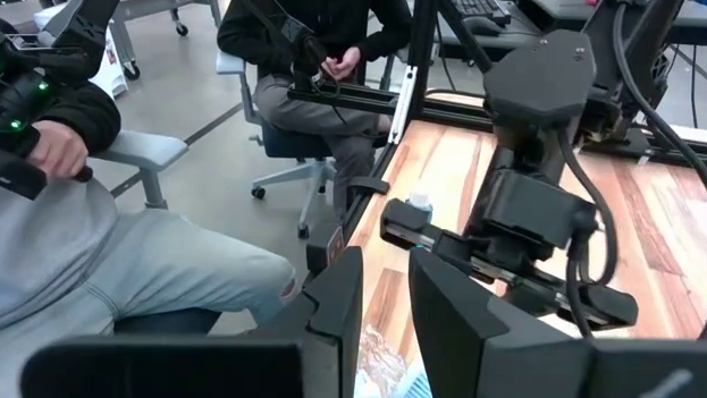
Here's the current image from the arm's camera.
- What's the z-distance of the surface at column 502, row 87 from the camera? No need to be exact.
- The surface at column 502, row 87 sits about 24cm away.
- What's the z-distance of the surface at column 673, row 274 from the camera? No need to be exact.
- The surface at column 673, row 274 sits about 45cm away.
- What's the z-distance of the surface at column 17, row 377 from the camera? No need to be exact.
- The surface at column 17, row 377 sits about 52cm away.
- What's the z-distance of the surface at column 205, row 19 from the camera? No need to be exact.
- The surface at column 205, row 19 sits about 487cm away.
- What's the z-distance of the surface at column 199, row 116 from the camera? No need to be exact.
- The surface at column 199, row 116 sits about 272cm away.
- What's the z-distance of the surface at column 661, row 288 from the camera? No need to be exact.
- The surface at column 661, row 288 sits about 44cm away.
